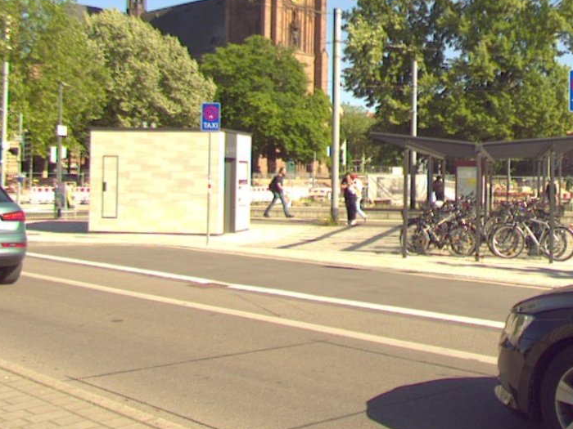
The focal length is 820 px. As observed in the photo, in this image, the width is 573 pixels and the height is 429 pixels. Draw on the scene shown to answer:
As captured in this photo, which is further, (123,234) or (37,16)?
(37,16)

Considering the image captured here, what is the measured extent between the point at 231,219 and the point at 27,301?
43.2 ft

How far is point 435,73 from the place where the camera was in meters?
62.4

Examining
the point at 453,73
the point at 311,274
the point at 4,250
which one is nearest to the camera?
the point at 4,250

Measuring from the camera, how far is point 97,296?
11.6 metres

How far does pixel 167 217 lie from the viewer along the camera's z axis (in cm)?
2309

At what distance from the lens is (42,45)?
67.2 metres

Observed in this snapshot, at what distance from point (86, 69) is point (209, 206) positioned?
4958 centimetres

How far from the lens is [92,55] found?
2716 inches

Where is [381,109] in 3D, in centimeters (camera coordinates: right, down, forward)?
(747, -800, 6381)

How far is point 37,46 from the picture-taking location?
64.9 meters

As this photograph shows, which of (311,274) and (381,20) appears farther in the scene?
(381,20)

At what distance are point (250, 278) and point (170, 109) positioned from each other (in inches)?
2422

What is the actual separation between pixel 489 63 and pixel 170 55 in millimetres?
33940

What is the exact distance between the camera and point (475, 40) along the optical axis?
187ft

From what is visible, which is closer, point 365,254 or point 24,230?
point 24,230

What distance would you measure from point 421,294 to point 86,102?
6047 cm

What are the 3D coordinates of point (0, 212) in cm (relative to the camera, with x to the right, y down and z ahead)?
(-369, -5, 1155)

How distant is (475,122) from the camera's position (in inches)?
2209

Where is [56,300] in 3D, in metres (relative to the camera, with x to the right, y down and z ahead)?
(-2.87, 1.04, 11.17)

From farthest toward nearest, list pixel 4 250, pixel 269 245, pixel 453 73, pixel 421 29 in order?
pixel 421 29 → pixel 453 73 → pixel 269 245 → pixel 4 250

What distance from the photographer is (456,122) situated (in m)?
62.4

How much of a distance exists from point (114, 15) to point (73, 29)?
10.6 meters
